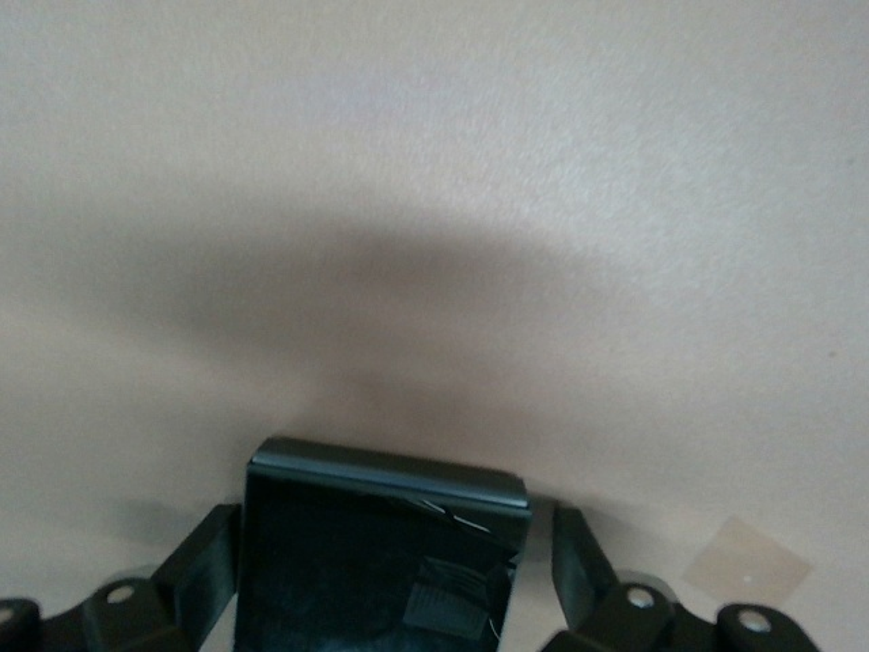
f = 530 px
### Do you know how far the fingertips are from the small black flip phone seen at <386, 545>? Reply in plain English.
The small black flip phone seen at <386, 545> is located 0.033m from the end effector's fingertips.

